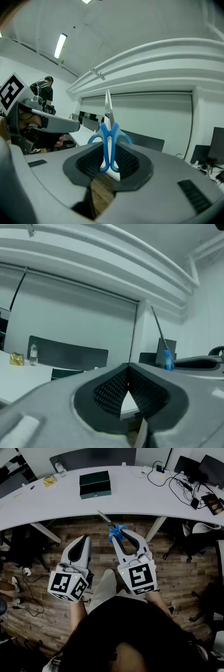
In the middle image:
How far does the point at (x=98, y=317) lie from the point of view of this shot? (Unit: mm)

It's about 1297 mm away.

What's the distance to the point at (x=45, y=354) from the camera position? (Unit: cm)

Close to 88.7 cm.

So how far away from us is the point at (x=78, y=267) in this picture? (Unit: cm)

Roughly 97.7 cm.

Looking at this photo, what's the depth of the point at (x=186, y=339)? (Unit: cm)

The depth is 151.6 cm.

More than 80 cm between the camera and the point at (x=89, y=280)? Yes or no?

Yes.

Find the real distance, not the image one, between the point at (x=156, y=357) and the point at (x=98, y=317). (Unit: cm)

Around 90.3 cm.

